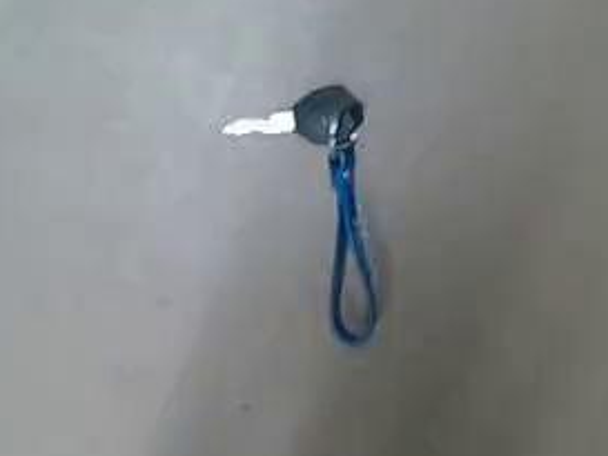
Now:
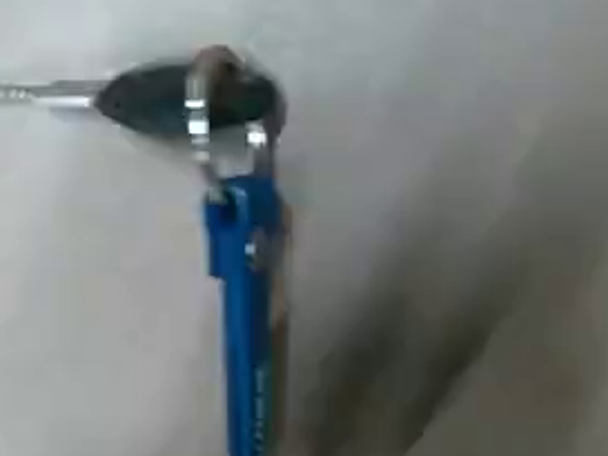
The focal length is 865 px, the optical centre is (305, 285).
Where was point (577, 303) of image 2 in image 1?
[460, 205]
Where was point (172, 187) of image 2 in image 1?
[288, 160]
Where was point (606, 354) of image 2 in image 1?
[473, 227]
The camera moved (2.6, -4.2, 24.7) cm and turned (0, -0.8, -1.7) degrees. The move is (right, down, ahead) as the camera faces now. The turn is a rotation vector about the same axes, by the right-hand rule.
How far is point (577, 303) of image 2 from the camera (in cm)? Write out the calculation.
In image 1: (460, 205)
Lens distortion: small
With the camera's turn undone = (460, 205) rotated by (0, 0.8, 1.7) degrees = (475, 210)
Disparity in x = 475 - 577 = -102 px
Pixels from centre = 475 - 305 = 170 px
Depth = (focal length × move right - pixels from centre × move ahead) / disparity = (865 × 2.6 - 170 × 24.7) / (-102) = (2249 - 4199) / (-102) = -1950 / (-102) = 19.1 cm
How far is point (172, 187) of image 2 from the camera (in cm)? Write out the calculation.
In image 1: (288, 160)
Lens distortion: small
With the camera's turn undone = (288, 160) rotated by (0, 0.8, 1.7) degrees = (304, 160)
Disparity in x = 304 - 172 = 132 px
Pixels from centre = 304 - 305 = -1 px
Depth = (focal length × move right - pixels from centre × move ahead) / disparity = (865 × 2.6 - (-1) × 24.7) / 132 = (2249 - (-24.7)) / 132 = 2273.7 / 132 = 17.2 cm
